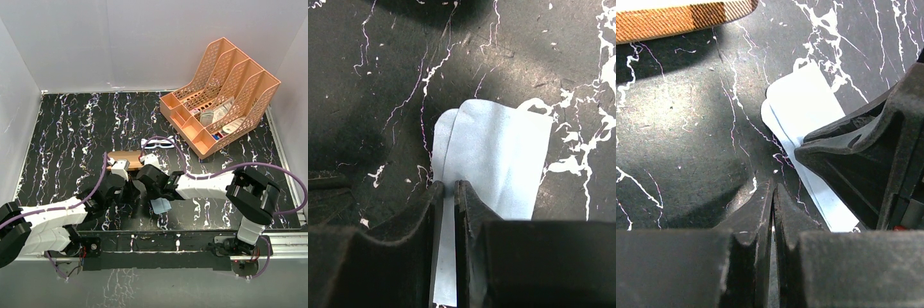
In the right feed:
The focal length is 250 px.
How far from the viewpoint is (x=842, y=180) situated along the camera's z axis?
156 millimetres

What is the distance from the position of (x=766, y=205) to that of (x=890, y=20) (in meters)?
0.237

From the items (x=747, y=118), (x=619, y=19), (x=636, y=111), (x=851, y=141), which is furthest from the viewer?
(x=747, y=118)

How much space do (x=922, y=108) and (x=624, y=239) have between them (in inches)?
3.10

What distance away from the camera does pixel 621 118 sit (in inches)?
5.74

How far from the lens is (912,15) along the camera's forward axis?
0.256 metres

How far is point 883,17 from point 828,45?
7.7 cm

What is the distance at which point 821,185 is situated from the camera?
206 mm

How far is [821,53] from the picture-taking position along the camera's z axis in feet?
0.676

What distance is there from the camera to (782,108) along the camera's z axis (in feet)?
0.627

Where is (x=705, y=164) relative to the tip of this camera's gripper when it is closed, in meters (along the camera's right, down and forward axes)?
(-0.044, -0.013, 0.017)

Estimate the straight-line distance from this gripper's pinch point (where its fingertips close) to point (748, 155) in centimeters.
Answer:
3.9

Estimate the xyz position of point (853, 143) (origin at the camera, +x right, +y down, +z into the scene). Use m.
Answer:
(0.041, -0.005, 0.123)

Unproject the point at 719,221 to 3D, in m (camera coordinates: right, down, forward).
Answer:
(-0.034, 0.046, 0.171)

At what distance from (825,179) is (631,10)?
140mm

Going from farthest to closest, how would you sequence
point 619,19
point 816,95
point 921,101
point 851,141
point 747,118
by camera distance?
point 816,95 > point 747,118 > point 851,141 > point 619,19 > point 921,101

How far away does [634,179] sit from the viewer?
5.85 inches

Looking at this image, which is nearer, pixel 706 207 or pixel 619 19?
pixel 619 19

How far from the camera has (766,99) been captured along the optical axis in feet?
0.608

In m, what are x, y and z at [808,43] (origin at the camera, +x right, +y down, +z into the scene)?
(0.031, -0.089, 0.201)

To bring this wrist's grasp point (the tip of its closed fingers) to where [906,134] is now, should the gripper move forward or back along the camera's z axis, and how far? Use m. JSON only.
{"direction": "back", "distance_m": 0.068}

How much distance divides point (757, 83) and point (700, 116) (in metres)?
0.049

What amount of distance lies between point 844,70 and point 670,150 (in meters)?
0.157

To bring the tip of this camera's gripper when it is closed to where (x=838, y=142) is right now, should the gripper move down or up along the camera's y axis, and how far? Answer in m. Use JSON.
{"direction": "up", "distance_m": 0.026}

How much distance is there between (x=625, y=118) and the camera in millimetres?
147

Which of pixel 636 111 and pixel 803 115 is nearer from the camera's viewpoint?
pixel 636 111
